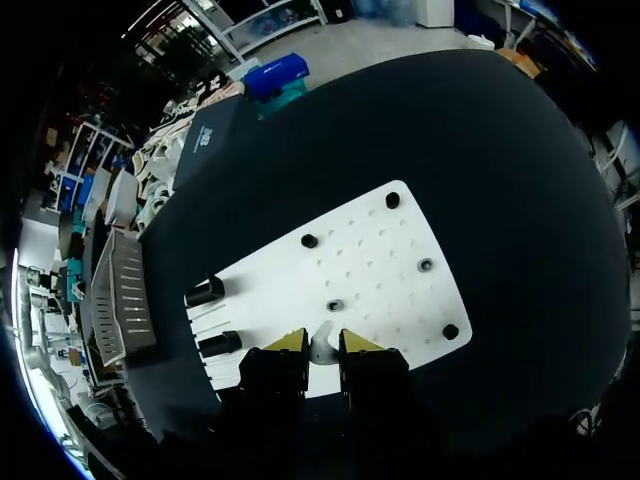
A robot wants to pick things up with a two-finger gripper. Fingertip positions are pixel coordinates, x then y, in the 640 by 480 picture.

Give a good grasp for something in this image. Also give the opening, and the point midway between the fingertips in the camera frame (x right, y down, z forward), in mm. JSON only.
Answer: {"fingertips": [[225, 351], [261, 322]], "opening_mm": 65, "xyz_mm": [-85, 89, 191]}

